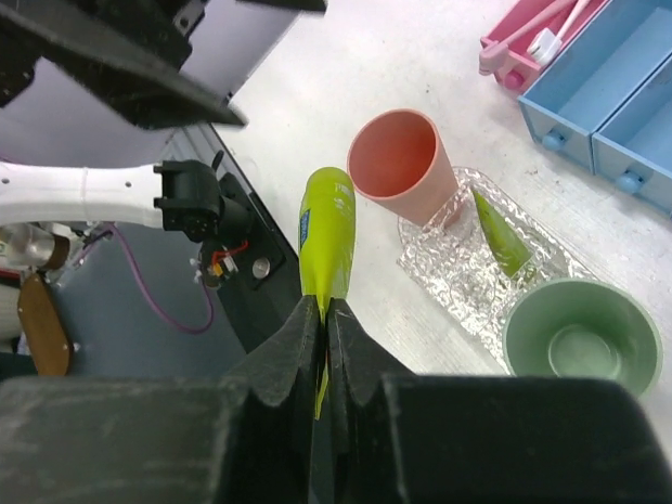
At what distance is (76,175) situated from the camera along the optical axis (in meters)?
0.47

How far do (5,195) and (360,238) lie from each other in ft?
1.28

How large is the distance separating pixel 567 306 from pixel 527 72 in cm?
22.5

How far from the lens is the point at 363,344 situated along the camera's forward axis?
0.320 ft

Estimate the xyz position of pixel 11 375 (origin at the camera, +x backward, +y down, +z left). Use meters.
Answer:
(-1.987, 0.589, 1.546)

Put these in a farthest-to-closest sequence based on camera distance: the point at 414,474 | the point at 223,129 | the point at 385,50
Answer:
the point at 223,129
the point at 385,50
the point at 414,474

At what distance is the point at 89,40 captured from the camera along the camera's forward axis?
184 mm

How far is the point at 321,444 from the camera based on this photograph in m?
0.48

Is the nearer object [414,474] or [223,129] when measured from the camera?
[414,474]

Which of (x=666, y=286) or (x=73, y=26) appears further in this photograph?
(x=666, y=286)

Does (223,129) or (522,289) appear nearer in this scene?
(522,289)

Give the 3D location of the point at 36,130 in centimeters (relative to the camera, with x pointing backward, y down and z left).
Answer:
(-67.2, -19.5, 48.2)

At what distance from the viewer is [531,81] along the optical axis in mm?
415

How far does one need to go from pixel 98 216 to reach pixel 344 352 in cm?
49.4

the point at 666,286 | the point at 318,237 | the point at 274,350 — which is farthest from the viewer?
the point at 666,286

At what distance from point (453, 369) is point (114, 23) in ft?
1.30

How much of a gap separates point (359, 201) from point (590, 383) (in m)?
0.52

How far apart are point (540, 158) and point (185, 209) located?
39.7 centimetres

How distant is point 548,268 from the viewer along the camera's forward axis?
1.315ft

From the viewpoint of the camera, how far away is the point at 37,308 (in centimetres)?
85.1

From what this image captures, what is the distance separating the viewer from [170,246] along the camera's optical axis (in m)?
0.72

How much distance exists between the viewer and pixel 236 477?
0.128ft

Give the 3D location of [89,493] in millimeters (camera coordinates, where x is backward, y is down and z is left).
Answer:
(-28, 16, 16)
